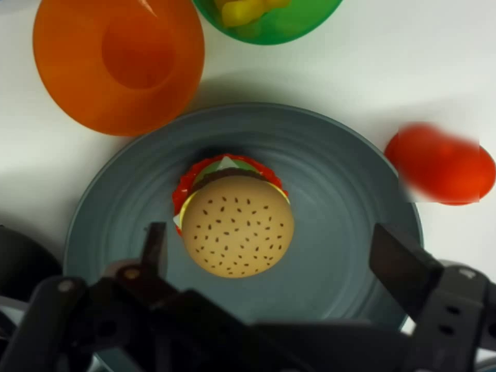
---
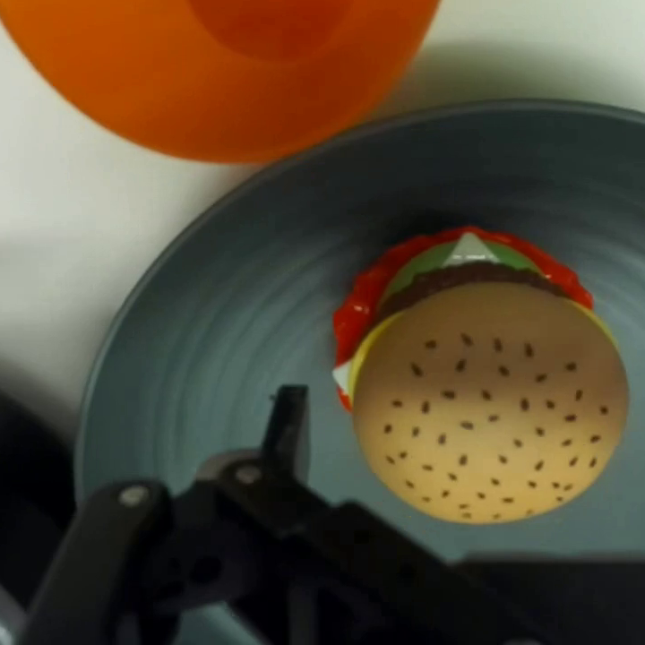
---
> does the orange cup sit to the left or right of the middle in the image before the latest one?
left
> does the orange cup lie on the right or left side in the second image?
left
